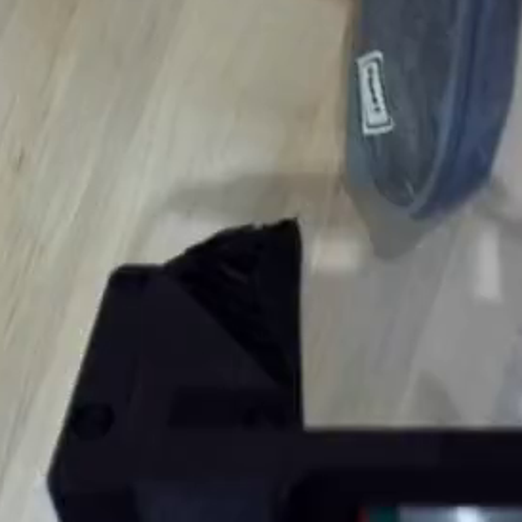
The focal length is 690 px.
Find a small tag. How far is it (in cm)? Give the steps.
Position in the image: (374, 109)
Opposite edges: (371, 52), (378, 133)
Apparent size = √((378 - 371)² + (133 - 52)²) = 81 px
Real size ≈ 4.0 cm
Depth = focal length · real size / apparent size = 690 · 4.0 / 81 = 34.1 cm
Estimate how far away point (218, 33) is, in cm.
38.4
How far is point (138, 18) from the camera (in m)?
0.388
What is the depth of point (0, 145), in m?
0.384
